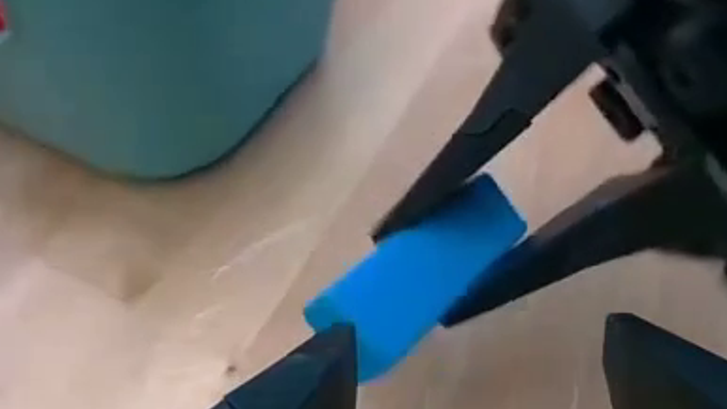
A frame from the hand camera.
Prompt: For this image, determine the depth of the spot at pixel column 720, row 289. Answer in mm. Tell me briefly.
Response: About 255 millimetres.

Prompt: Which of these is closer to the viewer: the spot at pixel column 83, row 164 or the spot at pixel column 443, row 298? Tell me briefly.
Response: The spot at pixel column 443, row 298, it seems.

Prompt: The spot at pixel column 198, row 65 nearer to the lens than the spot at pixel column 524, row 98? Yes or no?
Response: no

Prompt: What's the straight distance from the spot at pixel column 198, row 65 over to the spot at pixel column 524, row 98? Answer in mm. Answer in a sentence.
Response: I'd say 125 millimetres.

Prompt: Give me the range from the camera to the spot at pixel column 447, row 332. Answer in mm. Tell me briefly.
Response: Somewhere near 233 millimetres.

